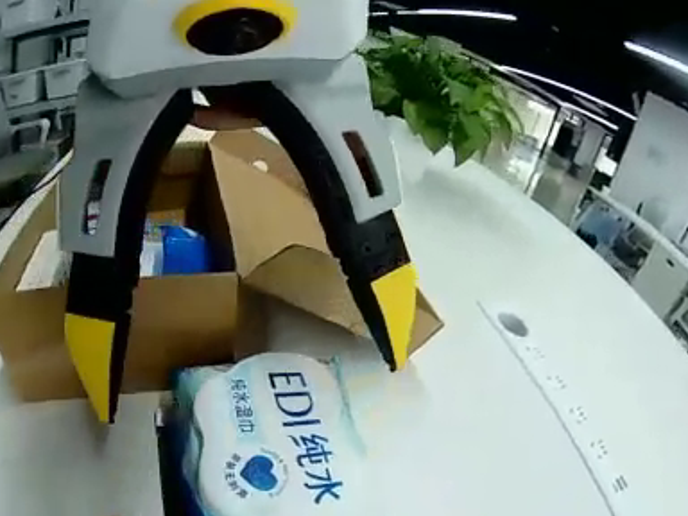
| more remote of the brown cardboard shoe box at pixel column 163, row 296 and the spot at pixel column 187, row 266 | spot at pixel column 187, row 266 |
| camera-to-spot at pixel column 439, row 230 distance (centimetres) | 57.3 |
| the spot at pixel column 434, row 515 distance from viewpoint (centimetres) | 18.5 |
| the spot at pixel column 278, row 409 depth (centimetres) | 15.4 |
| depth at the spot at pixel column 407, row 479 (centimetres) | 20.4 |
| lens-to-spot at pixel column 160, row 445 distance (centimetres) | 18.1 |
